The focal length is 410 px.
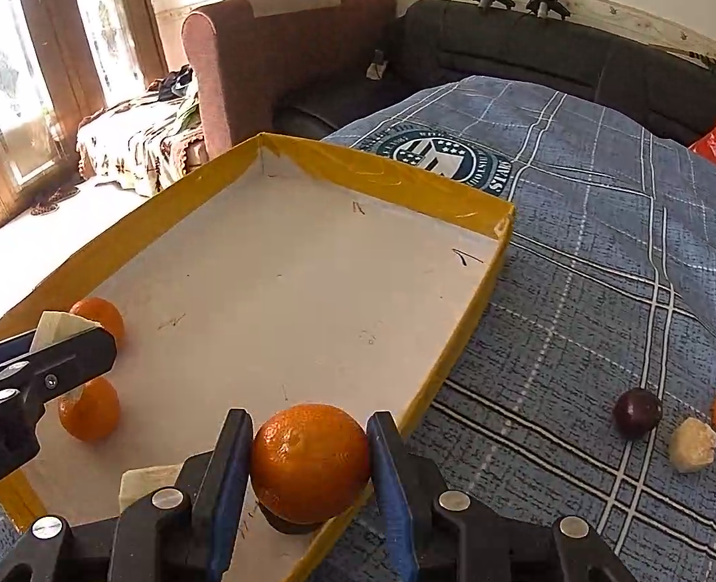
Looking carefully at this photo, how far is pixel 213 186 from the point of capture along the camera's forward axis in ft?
1.048

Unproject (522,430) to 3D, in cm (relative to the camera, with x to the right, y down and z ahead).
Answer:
(8.6, 6.9, 19.0)

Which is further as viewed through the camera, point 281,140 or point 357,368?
point 281,140

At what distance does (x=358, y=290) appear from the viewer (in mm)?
260

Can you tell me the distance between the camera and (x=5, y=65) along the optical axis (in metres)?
1.619

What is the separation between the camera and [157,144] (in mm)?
1551

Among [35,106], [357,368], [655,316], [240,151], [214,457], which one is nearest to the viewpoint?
[214,457]

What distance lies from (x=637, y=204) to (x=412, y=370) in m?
0.303

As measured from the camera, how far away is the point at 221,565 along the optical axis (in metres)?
0.061

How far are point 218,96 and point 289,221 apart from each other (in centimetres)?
112.7

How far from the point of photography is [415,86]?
1478 mm

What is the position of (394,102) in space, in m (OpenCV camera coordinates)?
(0.153, -0.707, 1.418)

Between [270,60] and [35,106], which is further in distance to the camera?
[35,106]

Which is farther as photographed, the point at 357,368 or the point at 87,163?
the point at 87,163

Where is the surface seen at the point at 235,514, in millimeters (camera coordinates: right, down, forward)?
(-26, 50, 78)

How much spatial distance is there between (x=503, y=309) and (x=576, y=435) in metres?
0.094

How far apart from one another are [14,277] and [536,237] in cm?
229.4

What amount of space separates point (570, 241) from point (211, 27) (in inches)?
47.10

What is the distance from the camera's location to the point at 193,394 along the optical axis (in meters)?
0.202

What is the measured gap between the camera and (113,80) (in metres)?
2.398

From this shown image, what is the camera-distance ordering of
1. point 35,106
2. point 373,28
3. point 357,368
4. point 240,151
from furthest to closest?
point 35,106 → point 373,28 → point 240,151 → point 357,368

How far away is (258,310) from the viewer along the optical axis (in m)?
0.247

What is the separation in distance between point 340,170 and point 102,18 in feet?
10.394
